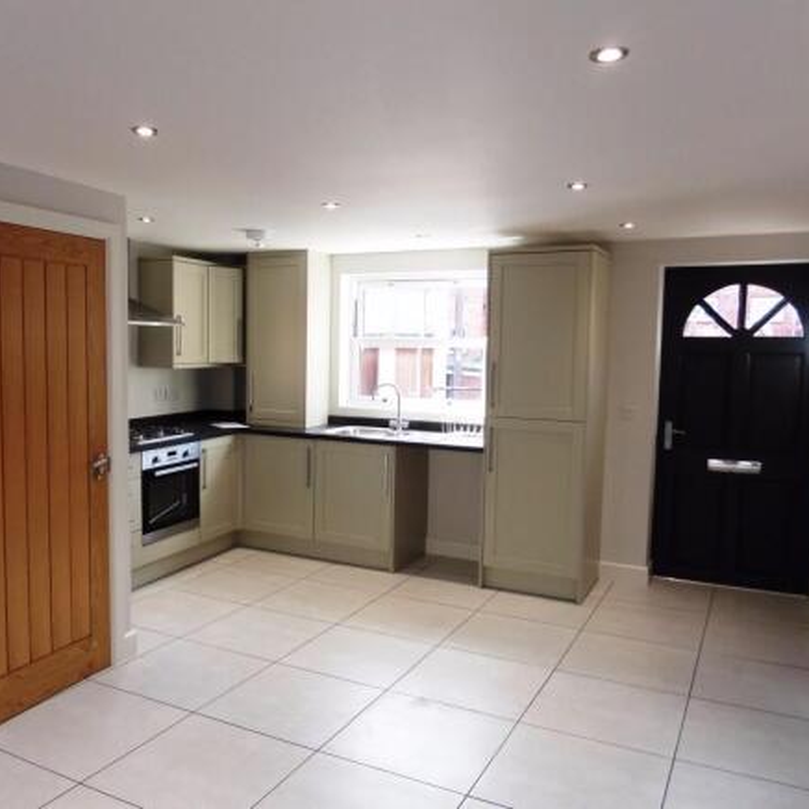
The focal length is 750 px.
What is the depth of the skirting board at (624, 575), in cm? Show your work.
Edge pixels: (598, 571), (648, 578)
Actual size ≈ 33.0 cm
Size in the image = sqrt((648 - 598)^2 + (578 - 571)^2) = 50 px
Depth = focal length * actual size / size in the image = 750 * 33.0 / 50 = 495.0 cm
